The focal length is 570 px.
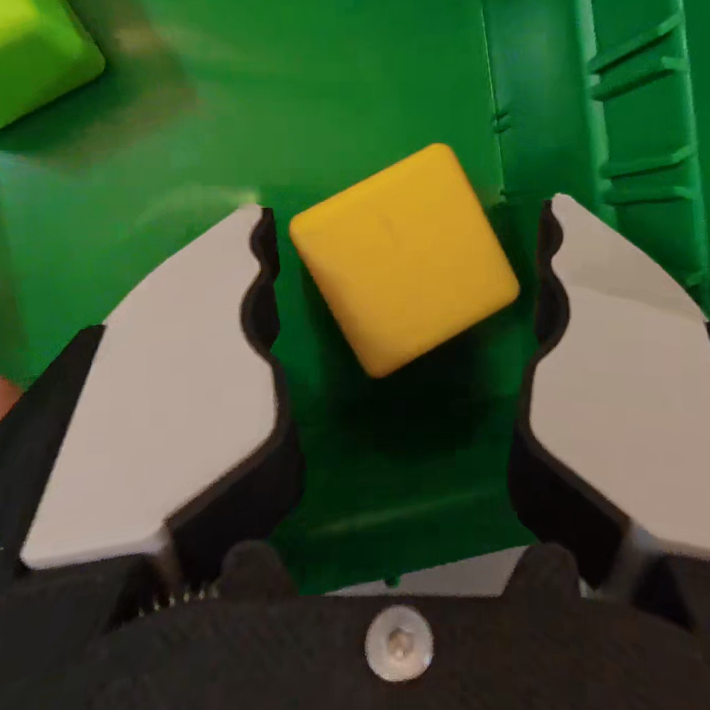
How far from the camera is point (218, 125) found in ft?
0.510

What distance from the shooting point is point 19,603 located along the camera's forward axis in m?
0.065

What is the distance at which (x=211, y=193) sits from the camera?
0.160 metres

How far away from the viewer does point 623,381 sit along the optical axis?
7.9 centimetres

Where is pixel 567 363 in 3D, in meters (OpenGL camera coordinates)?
(0.032, 0.000, -0.083)

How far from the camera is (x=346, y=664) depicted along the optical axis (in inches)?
2.15

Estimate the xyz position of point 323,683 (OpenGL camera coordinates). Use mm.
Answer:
(-2, -26, -54)

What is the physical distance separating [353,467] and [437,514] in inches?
1.11

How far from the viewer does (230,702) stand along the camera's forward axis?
0.175ft

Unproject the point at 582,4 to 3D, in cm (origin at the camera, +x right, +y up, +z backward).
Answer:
(5.0, 7.7, -10.9)

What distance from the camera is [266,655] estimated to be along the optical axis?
56 mm

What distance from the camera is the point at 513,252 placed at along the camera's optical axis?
16.9 centimetres

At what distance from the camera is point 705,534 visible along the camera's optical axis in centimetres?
6.3
